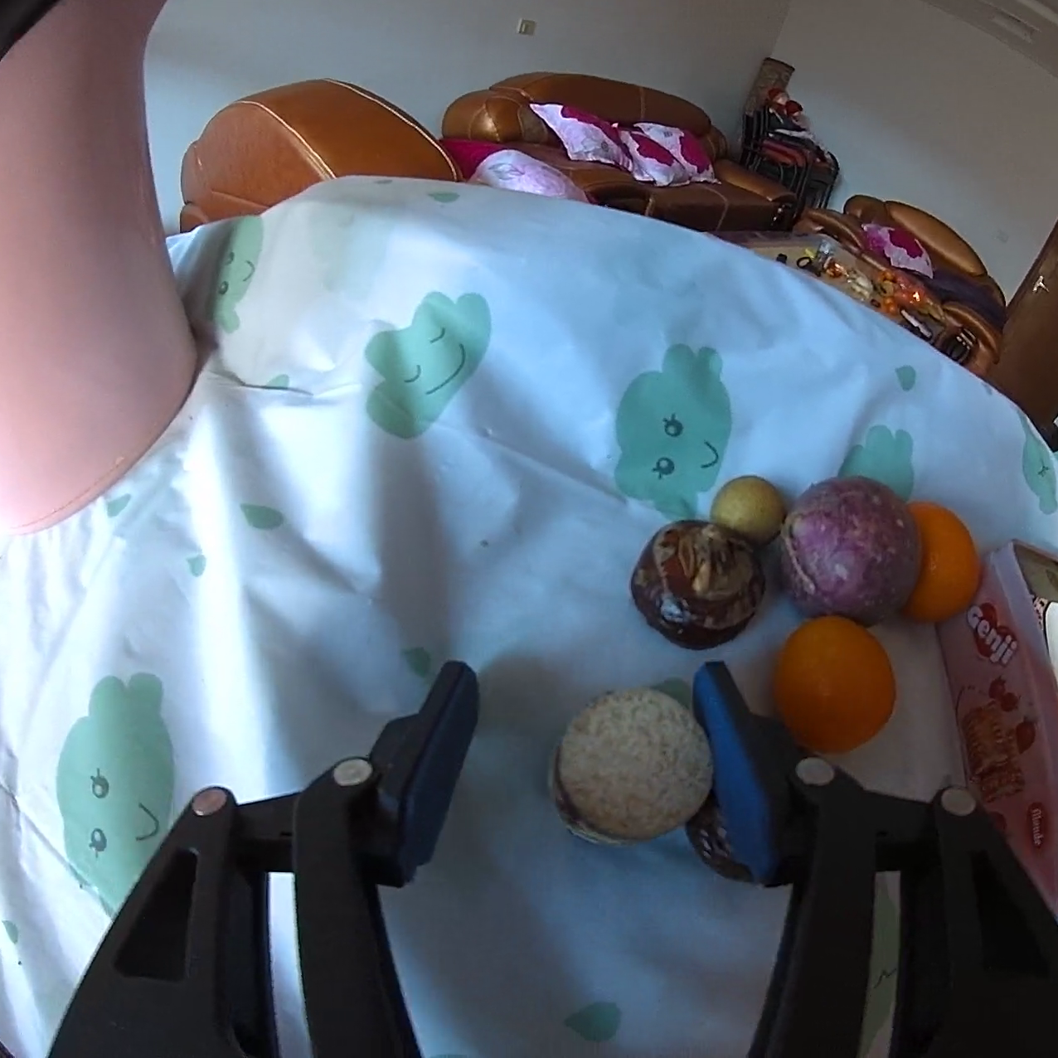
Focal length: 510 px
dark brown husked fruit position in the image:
(698, 594)
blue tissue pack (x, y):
Not in frame
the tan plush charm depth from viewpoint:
Tan plush charm not visible
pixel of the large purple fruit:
(847, 549)
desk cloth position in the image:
(350, 561)
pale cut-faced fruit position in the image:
(633, 764)
